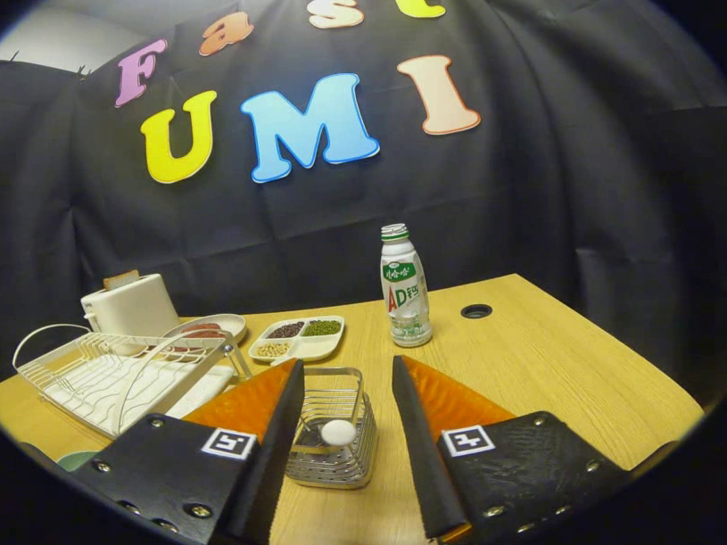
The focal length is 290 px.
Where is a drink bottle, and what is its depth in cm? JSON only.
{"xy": [405, 287], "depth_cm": 37.3}
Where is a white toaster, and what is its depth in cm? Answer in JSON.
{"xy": [130, 304], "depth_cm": 47.6}
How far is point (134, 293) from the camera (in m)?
0.495
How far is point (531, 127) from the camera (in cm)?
60.3
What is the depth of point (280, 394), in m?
0.105
